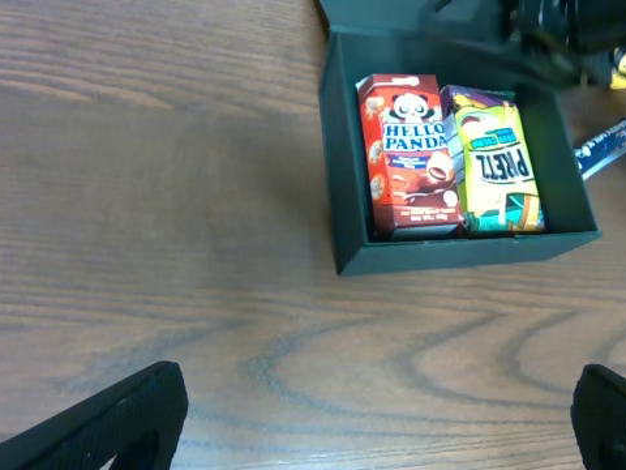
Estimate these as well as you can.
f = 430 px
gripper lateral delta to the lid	82 mm right
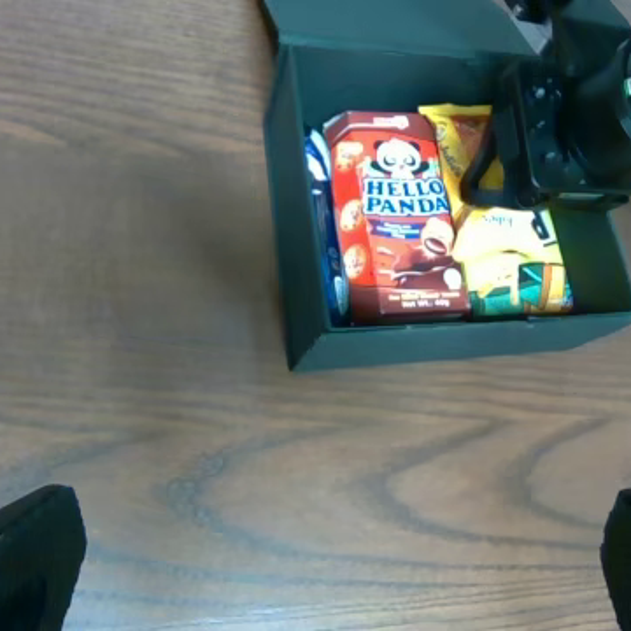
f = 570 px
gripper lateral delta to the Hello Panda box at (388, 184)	30 mm right
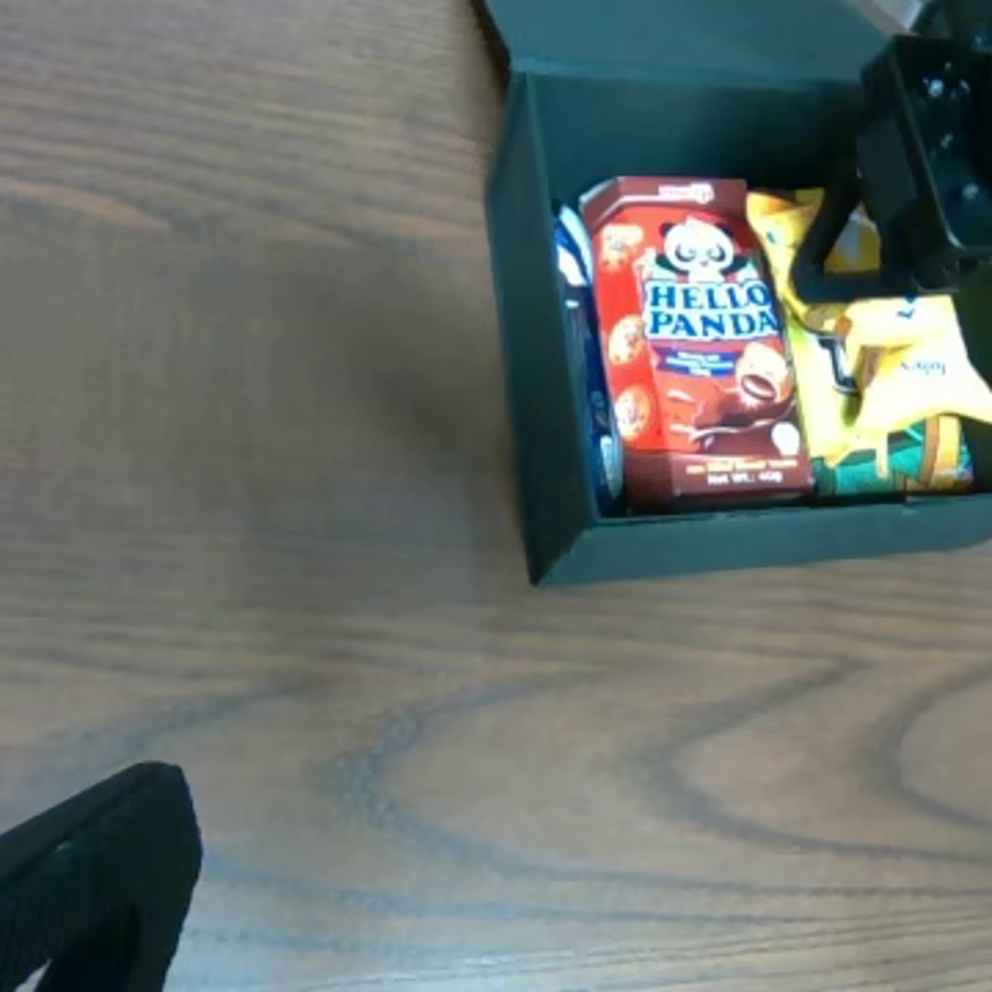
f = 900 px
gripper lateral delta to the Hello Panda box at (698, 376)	38 mm right
